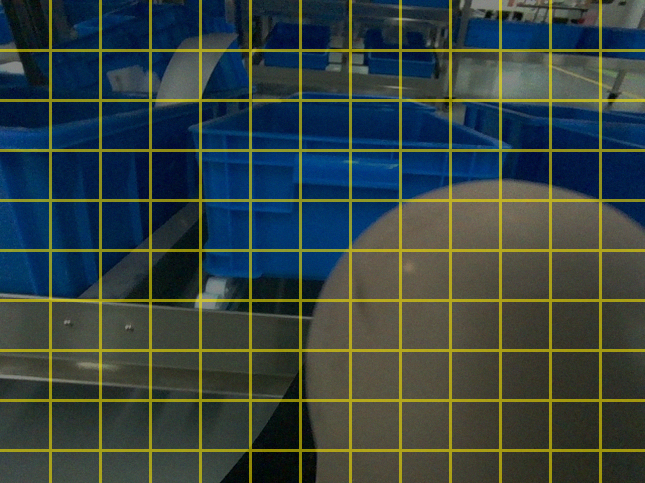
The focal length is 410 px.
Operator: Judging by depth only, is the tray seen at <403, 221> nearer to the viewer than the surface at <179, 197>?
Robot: Yep.
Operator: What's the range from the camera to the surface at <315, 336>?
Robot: ~85mm.
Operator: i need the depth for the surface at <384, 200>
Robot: ~419mm.
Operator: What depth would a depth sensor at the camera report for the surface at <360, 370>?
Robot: ~71mm.
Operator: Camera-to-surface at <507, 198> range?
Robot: ~77mm.
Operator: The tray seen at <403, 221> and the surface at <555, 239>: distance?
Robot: ~26mm.
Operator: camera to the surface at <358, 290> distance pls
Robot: ~76mm.
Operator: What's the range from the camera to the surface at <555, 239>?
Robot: ~68mm.
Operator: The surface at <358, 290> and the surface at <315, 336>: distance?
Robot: ~16mm.
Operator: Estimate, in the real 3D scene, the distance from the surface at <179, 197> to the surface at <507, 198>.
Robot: ~573mm.
